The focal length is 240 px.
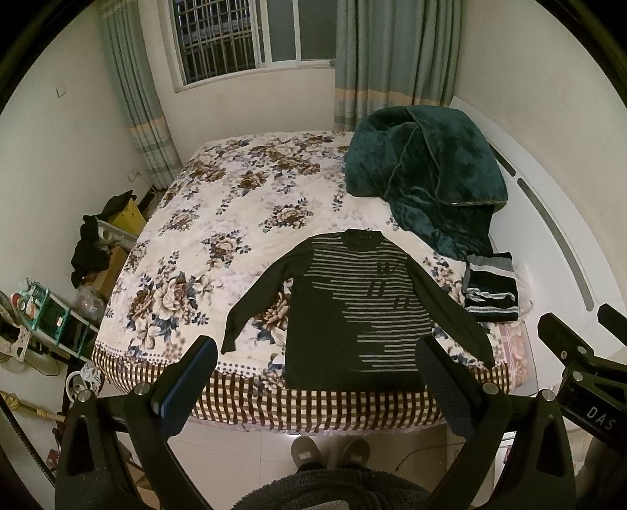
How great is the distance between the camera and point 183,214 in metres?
1.067

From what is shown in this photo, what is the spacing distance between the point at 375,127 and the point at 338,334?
1.067 meters

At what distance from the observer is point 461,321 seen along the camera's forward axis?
697 millimetres

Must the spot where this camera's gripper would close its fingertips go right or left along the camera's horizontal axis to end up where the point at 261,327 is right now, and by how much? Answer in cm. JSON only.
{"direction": "left", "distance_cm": 16.0}

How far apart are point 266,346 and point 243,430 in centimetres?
28.6

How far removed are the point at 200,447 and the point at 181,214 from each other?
119.6cm

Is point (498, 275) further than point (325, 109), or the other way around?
point (325, 109)

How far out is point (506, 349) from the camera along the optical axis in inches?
25.02

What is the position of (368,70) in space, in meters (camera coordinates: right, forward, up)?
(0.382, 1.195, 1.371)

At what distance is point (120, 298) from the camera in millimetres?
792

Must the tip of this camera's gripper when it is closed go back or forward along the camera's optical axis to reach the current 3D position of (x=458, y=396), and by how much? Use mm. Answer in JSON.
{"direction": "back", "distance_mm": 60}

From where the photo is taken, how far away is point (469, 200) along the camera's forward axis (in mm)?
863

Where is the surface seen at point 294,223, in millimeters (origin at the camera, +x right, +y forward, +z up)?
(-77, 1010, 198)

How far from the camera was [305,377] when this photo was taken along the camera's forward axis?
0.636 meters

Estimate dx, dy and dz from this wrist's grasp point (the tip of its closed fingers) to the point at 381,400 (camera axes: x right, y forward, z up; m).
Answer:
(0.194, 0.457, -0.330)

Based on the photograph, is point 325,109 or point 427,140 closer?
point 427,140

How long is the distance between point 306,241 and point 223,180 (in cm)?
67.2

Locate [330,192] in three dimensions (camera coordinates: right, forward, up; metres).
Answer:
(0.086, 1.110, 0.376)

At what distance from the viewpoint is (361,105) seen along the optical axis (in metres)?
1.401

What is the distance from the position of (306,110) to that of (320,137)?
1.256 ft

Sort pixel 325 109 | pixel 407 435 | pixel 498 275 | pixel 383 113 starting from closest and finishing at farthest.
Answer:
pixel 498 275 < pixel 407 435 < pixel 383 113 < pixel 325 109

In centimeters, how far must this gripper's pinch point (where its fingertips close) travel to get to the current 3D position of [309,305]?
64.9

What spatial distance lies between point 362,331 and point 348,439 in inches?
24.26

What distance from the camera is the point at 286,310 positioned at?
0.771 metres

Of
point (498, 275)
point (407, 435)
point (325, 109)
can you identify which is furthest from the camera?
point (325, 109)

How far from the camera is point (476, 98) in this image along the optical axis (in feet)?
3.000

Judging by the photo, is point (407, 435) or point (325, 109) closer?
point (407, 435)
